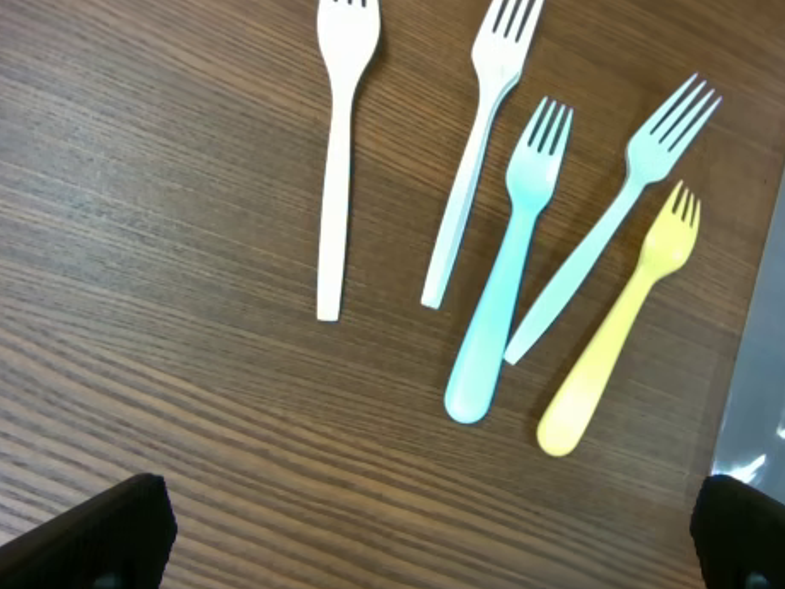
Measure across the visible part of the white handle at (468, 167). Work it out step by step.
Physical size: about 11.0 cm
Endpoints: (426, 304), (493, 89)
Apparent size = sqrt((493 - 426)^2 + (304 - 89)^2) = 225 px
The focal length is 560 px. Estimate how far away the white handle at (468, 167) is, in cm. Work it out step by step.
Depth = focal length * physical size / apparent size = 560 * 11.0 / 225 = 27.4 cm
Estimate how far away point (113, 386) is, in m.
0.225
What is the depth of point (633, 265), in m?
0.289
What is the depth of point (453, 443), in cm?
25.9
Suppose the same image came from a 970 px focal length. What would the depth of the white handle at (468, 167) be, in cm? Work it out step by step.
Depth = focal length * physical size / apparent size = 970 * 11.0 / 225 = 47.4 cm
